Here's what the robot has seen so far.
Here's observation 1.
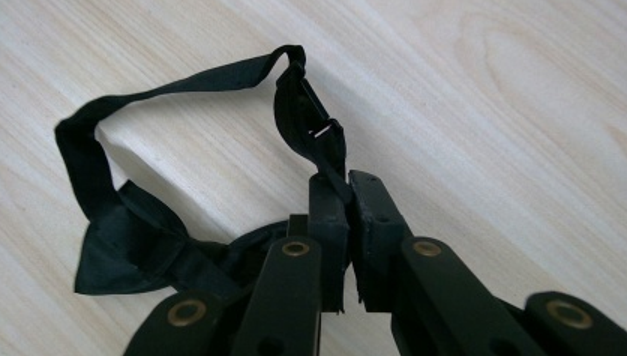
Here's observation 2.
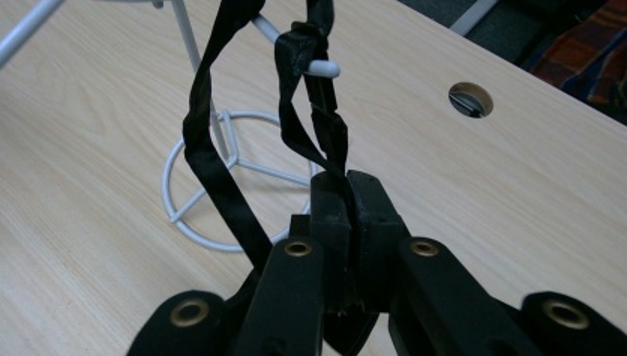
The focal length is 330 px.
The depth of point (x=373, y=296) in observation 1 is 81 mm.
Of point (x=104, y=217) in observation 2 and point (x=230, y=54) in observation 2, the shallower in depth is point (x=104, y=217) in observation 2.
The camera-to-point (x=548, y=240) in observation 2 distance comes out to 287 mm.
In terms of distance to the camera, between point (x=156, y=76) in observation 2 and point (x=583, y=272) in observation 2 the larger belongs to point (x=156, y=76) in observation 2.
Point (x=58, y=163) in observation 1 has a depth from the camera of 146 mm.
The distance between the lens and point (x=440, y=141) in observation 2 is 325 mm.
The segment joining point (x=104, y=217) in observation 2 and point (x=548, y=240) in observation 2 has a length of 384 mm.
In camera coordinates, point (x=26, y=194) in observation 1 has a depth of 145 mm.
